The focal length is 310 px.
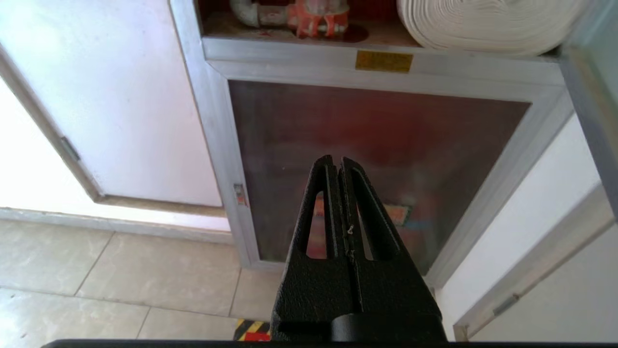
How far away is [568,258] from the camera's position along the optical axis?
1.843ft

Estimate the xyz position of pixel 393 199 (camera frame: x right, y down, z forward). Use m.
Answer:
(0.203, 0.062, 0.785)

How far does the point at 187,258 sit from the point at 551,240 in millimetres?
1236

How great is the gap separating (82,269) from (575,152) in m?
1.61

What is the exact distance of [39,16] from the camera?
0.76 metres

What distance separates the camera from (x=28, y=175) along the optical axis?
3.849 feet

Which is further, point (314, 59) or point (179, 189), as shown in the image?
point (179, 189)

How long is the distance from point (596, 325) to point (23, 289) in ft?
5.65

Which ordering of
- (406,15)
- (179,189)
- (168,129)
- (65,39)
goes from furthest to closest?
1. (179,189)
2. (168,129)
3. (65,39)
4. (406,15)

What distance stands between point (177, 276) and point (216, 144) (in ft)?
2.61

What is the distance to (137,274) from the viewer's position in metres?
1.25

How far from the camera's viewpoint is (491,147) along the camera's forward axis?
2.091ft

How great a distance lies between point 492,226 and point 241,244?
2.366 feet

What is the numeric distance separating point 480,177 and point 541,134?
150 mm

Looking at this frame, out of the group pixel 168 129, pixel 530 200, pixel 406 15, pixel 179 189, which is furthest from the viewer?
pixel 179 189

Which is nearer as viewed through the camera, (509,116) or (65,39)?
(509,116)

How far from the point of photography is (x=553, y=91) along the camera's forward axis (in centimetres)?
53.5

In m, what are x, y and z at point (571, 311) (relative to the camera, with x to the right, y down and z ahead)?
(0.452, 0.239, 0.544)

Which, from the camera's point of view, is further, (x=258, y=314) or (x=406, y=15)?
(x=258, y=314)

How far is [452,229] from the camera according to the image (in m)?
0.84

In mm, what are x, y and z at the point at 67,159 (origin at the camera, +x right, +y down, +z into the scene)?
(-875, -52, 1109)

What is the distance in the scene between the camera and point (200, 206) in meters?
1.26

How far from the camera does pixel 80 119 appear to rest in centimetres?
99.3
